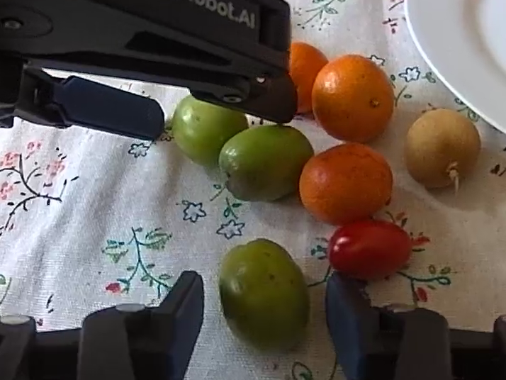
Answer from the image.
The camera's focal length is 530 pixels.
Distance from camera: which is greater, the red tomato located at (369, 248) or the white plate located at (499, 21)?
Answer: That's the white plate.
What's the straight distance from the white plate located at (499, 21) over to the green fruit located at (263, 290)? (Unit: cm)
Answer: The distance is about 17.9 cm.
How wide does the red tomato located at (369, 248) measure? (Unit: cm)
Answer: Something like 2.7 cm.
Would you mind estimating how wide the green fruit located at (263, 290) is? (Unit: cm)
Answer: 2.6 cm
